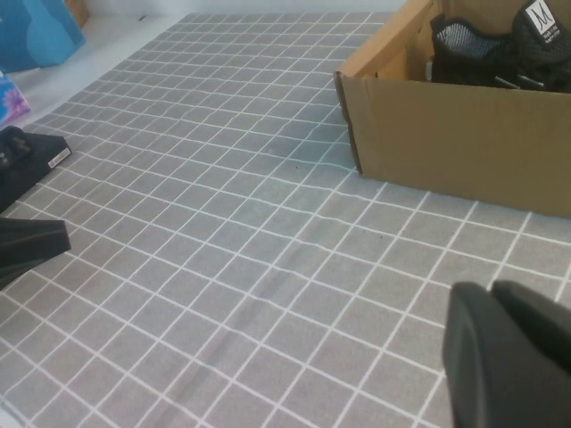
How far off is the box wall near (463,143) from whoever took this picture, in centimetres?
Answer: 47.1 centimetres.
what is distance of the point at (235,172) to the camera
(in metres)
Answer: 0.675 metres.
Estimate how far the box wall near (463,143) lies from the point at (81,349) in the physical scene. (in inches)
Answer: 15.8 inches.
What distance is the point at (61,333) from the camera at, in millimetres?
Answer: 545 millimetres.
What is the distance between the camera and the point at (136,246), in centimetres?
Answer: 61.8 centimetres.
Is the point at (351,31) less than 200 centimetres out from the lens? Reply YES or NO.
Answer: YES.
